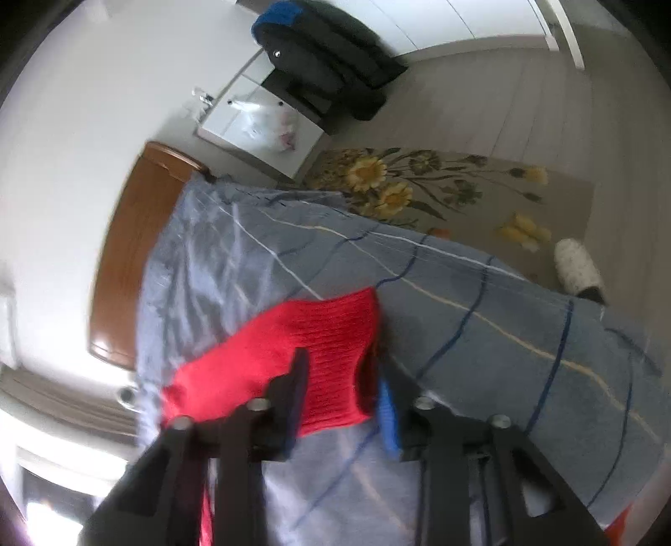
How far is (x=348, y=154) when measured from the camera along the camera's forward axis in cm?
129.7

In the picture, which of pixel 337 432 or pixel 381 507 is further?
pixel 337 432

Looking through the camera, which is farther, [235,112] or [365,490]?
[235,112]

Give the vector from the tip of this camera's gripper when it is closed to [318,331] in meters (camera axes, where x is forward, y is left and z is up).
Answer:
(0.005, 0.012, 0.014)

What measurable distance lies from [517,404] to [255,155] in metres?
1.59

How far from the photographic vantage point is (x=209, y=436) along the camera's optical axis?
2.47 inches

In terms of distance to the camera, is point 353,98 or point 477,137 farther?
point 353,98

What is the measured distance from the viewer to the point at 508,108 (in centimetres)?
65.0

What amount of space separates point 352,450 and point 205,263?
429 millimetres

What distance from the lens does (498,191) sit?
2.123ft

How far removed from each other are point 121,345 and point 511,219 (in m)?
2.54

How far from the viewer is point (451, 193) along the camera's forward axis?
2.536ft

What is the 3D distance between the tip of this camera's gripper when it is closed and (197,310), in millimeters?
358

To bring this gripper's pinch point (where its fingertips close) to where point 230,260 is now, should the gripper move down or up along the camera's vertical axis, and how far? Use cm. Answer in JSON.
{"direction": "up", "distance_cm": 7.4}

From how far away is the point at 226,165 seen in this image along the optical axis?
161.0 centimetres

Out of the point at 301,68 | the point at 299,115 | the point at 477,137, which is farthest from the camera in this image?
the point at 299,115

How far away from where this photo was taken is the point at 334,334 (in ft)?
0.42

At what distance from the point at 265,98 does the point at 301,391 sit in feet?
5.35

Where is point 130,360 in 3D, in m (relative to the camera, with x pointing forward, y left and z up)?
(1.600, 1.775, -0.612)

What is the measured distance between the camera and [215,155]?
1.54m

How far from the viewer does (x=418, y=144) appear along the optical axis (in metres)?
0.94

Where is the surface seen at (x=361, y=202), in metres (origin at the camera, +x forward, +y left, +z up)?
(1.079, -0.098, 0.374)

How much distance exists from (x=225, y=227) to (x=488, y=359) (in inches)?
19.01

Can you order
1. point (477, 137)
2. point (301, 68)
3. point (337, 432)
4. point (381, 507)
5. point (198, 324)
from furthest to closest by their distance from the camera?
point (301, 68)
point (477, 137)
point (198, 324)
point (337, 432)
point (381, 507)

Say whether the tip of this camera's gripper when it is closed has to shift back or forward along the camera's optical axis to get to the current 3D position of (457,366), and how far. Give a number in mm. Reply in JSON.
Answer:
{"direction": "back", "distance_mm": 36}

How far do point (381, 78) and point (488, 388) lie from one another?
1725 mm

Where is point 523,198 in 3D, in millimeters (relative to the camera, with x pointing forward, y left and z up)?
(578, -535, 260)
